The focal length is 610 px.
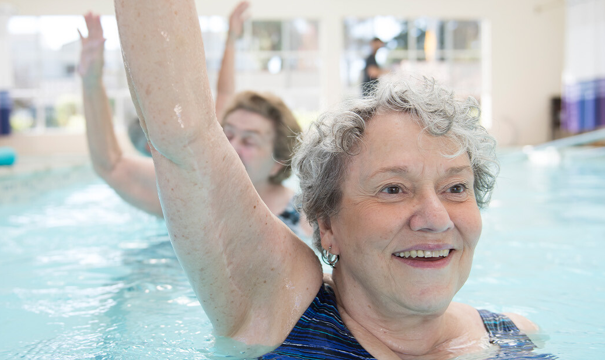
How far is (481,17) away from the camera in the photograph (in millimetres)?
13130

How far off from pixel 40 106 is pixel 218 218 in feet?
41.1

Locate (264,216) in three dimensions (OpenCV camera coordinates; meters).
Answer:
(-0.08, 0.07, 1.23)

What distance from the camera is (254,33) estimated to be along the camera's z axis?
41.8ft

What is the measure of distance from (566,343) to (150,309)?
1.33 metres

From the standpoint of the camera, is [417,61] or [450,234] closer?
[450,234]

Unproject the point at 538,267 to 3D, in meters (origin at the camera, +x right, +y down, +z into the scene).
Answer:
(1.11, 0.41, 2.96)

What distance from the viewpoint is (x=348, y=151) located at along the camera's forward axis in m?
1.30

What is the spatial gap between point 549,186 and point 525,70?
7.56 meters

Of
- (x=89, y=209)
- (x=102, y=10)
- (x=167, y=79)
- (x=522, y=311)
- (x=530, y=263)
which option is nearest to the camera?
(x=167, y=79)

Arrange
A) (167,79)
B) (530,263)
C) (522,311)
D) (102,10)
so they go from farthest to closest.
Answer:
(102,10) → (530,263) → (522,311) → (167,79)

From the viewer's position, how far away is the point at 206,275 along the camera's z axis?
1.19 m

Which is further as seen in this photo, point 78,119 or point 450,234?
point 78,119

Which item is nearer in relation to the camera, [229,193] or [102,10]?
[229,193]

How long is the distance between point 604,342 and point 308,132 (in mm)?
1127

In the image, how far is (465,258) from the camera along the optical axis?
4.19ft

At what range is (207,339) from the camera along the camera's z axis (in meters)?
1.69

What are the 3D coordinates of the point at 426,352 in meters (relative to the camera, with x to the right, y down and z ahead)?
(0.28, 0.40, 1.42)

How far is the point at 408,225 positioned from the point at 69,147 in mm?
12215

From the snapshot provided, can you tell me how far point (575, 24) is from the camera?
11943 mm

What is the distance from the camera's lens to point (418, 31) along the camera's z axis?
43.3ft

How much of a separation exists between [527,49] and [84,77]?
496 inches

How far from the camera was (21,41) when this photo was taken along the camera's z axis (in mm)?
12321
